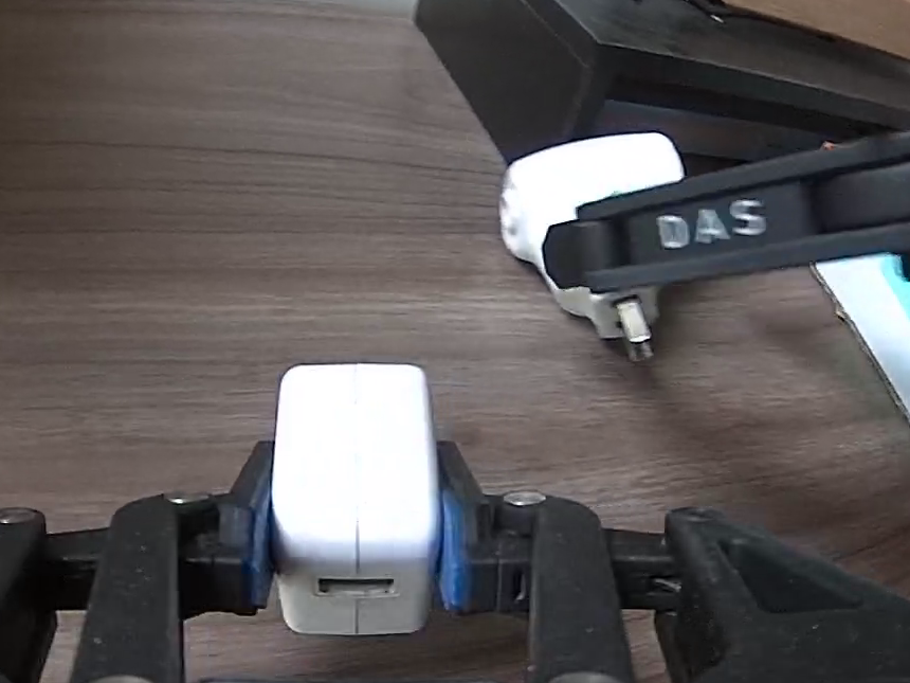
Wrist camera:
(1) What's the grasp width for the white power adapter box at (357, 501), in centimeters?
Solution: About 2.7 centimeters, judging by the image.
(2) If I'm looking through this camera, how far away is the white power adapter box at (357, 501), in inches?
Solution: That's 4.9 inches.
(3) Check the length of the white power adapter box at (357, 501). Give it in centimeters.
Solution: close to 4.9 centimeters
